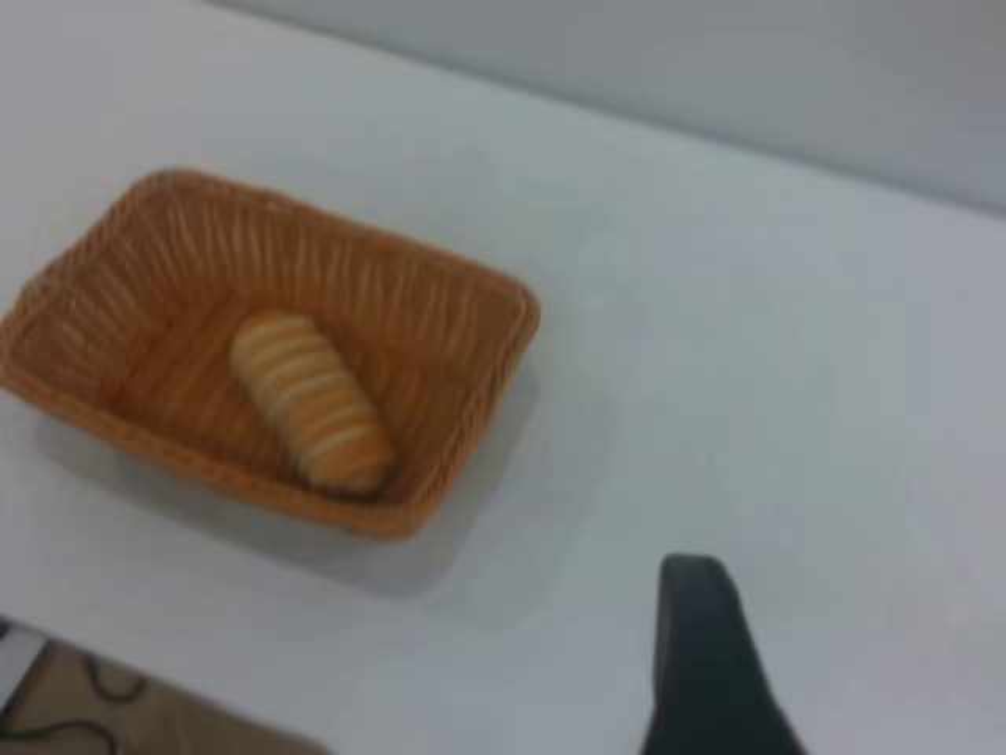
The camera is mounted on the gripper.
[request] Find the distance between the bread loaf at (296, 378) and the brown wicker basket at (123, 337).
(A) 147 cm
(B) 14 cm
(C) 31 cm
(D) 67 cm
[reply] B
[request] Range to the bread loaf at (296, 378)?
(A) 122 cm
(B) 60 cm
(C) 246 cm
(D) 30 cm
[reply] B
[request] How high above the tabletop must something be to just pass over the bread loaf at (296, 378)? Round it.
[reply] 6 cm
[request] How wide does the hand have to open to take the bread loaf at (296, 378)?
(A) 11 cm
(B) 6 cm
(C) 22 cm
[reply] B
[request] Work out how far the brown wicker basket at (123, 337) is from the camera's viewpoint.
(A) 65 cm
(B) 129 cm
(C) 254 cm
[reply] A
